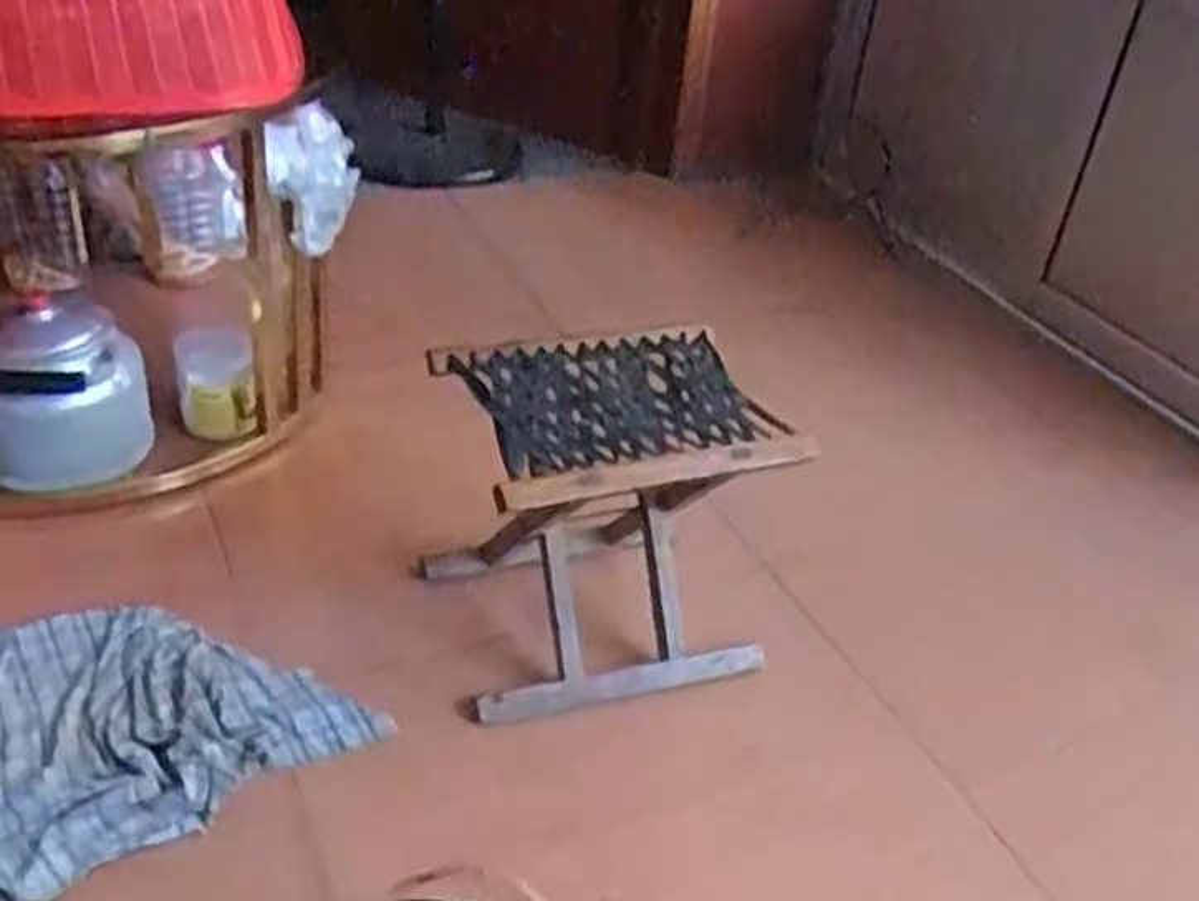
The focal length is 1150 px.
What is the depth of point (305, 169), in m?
1.381
